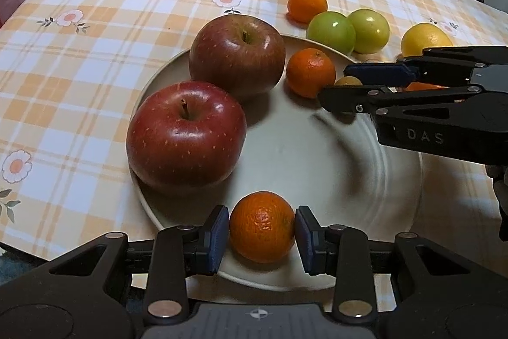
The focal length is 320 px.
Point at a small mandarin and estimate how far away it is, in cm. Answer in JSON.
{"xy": [262, 227], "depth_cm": 14.4}
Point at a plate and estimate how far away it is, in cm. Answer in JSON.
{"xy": [302, 156], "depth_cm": 22.3}
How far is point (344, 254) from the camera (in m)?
0.085
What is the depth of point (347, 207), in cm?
20.4
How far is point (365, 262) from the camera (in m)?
0.080
